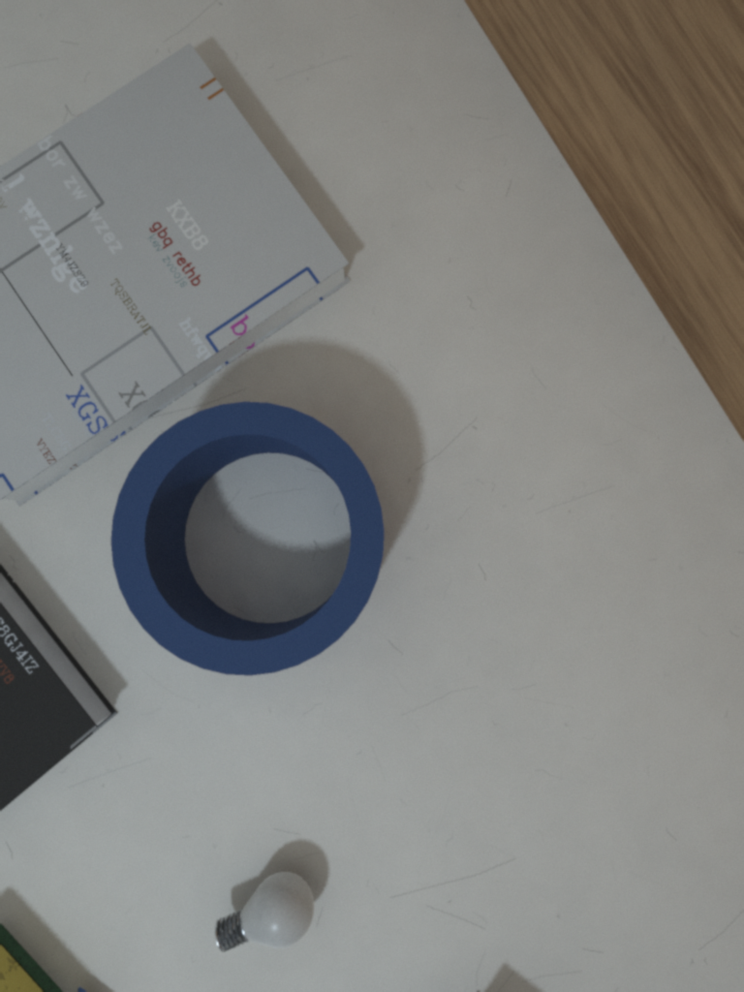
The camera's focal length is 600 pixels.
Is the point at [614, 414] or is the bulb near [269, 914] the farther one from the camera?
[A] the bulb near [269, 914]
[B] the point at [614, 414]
B
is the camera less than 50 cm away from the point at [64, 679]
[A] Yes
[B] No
A
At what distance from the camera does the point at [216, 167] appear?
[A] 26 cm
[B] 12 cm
A
